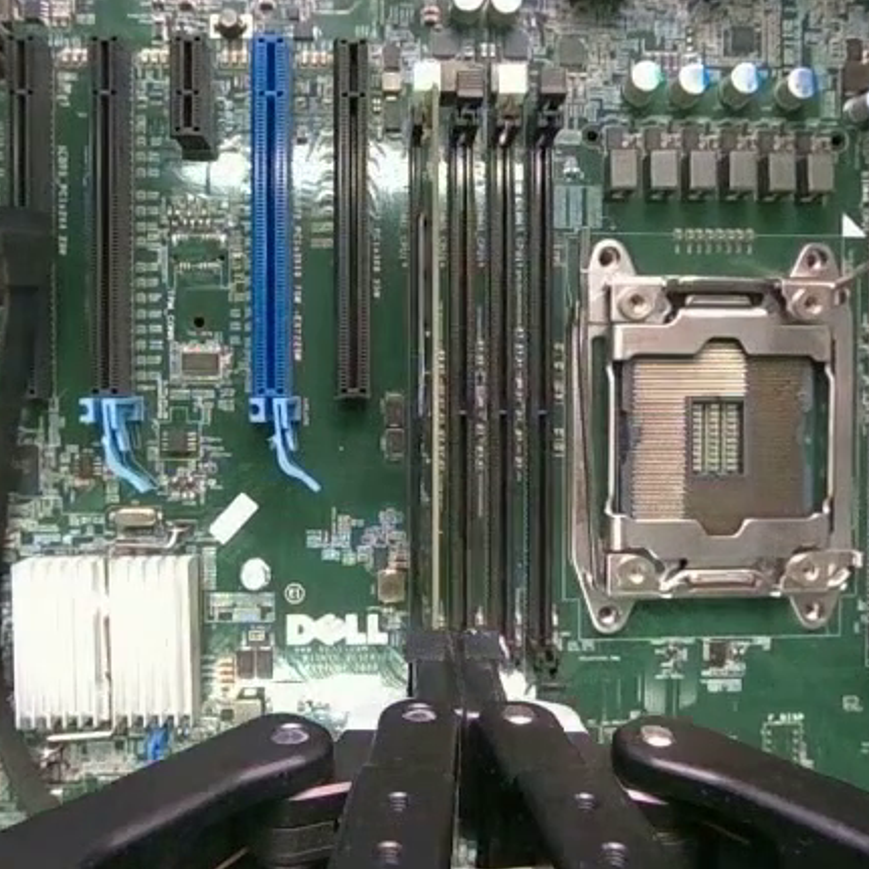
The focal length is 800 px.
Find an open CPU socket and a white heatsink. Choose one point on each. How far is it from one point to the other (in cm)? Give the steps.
Open CPU socket: at (716, 427), depth ≈ 21.1 cm
White heatsink: at (102, 637), depth ≈ 20.0 cm
Gap across the image ≈ 16.8 cm
Depth gap = 21.1 − 20.0 = 1.1 cm
Total distance = √(gap across the image² + depth gap²) = √(16.8² + 1.1²) = 16.8 cm
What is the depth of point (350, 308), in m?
0.206
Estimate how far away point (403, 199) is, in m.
0.209
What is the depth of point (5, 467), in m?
0.199
